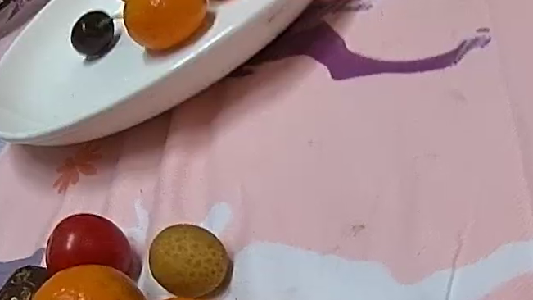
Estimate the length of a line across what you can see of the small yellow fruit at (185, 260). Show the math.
True span ≈ 2.7 cm
Edges: (148, 256), (233, 266)
Span in pixels = √((233 − 148)² + (266 − 256)²) = 86 px
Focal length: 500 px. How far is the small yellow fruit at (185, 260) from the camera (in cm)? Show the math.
Distance from the camera = focal length × true span / span in pixels = 500 × 2.7 / 86 = 15.7 cm
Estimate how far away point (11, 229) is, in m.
0.25
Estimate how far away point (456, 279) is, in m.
0.12
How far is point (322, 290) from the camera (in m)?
0.14
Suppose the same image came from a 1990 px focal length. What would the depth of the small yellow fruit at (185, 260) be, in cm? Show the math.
Distance from the camera = focal length × true span / span in pixels = 1990 × 2.7 / 86 = 62.5 cm
